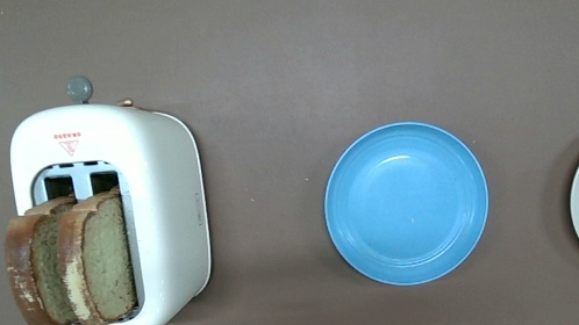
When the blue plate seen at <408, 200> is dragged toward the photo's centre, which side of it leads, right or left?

Left

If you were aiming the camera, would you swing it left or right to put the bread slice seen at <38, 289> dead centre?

Left

